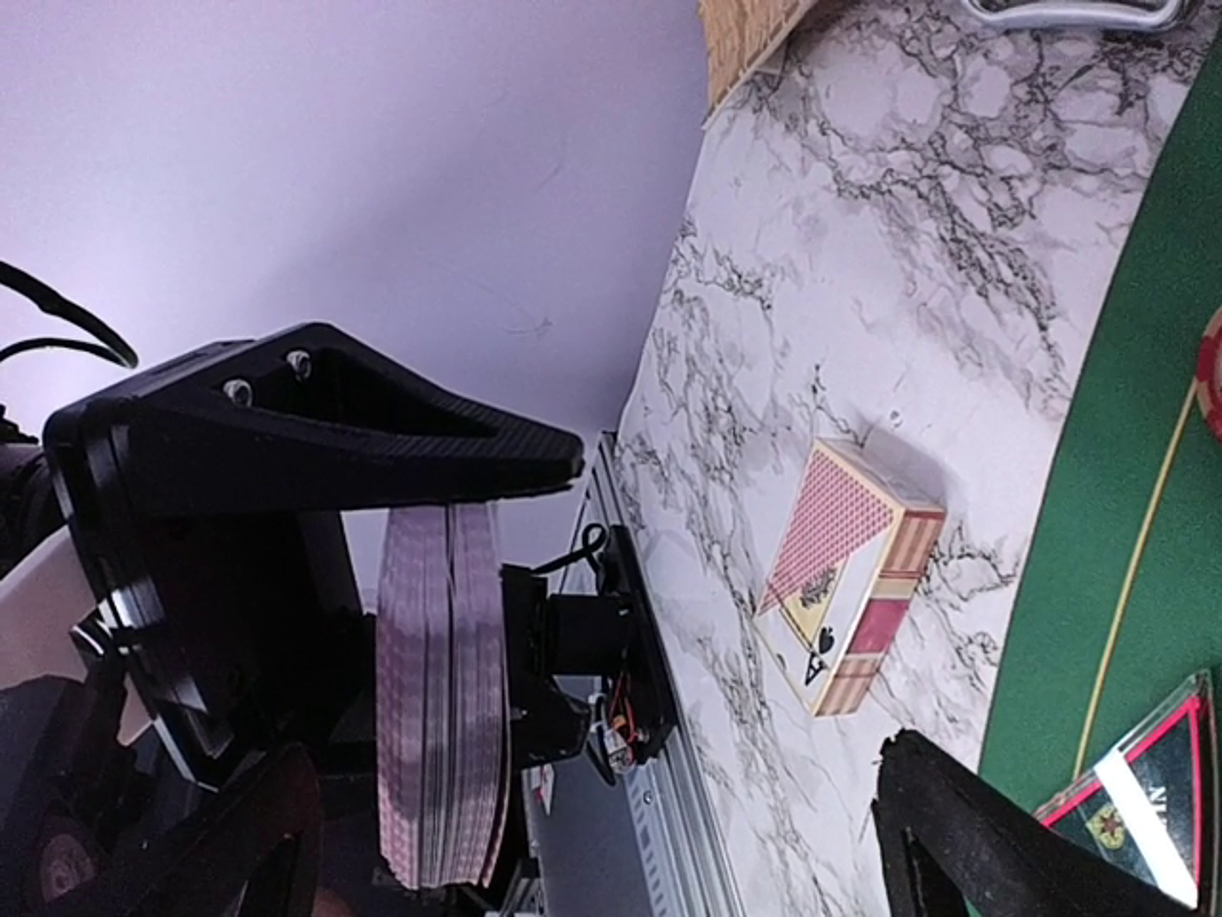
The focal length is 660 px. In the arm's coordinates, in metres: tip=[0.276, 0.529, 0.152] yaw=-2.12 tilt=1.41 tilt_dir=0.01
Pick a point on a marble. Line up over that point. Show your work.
Marble: pixel (913, 201)
Going straight down, the gripper lands at: (602, 786)
Gap right in the image ≈ 0.002 m
Gap up in the image ≈ 0.197 m
Image right, in the arm's axes = (cos(yaw), sin(yaw)) = (cos(-2.12), sin(-2.12)) = (-0.522, -0.853)
Image up, in the arm's axes = (-sin(yaw), cos(yaw)) = (0.853, -0.522)
Move = gap right × image right + gap up × image up = 0.002 × (-0.522, -0.853) + 0.197 × (0.853, -0.522) = (0.167, -0.105) m
Target = tip + move = (0.276, 0.529) + (0.167, -0.105) = (0.443, 0.424) m
Length of the move = √(0.167² + (-0.105)²) = 0.197 m
Already lined up (within 0.02 m)? 0.197 ≥ 0.02, so no
